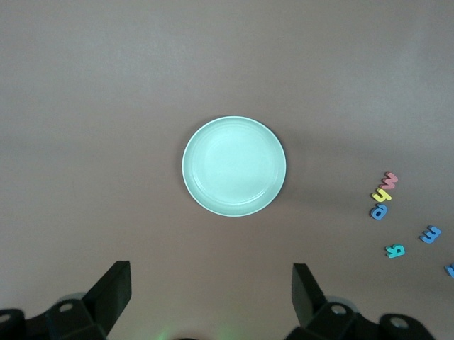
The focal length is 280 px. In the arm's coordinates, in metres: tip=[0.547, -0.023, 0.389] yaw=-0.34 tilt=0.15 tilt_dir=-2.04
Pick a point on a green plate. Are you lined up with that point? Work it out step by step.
Green plate: at (234, 159)
Where the gripper would land: (227, 158)
Gap right in the picture ≈ 0.013 m
Gap up in the picture ≈ -0.002 m
Picture right, in the arm's axes = (cos(yaw), sin(yaw)) = (cos(-0.34), sin(-0.34)) = (0.943, -0.333)
Picture up, in the arm's axes = (-sin(yaw), cos(yaw)) = (0.333, 0.943)
Move = gap right · picture right + gap up · picture up = 0.013 · (0.943, -0.333) + (-0.002) · (0.333, 0.943) = (0.012, -0.006) m
Target = tip + move = (0.547, -0.023) + (0.012, -0.006) = (0.559, -0.029) m
Distance to move = √(0.012² + (-0.006)²) = 0.013 m
Lined up (within 0.02 m)? 0.013 < 0.02, so yes
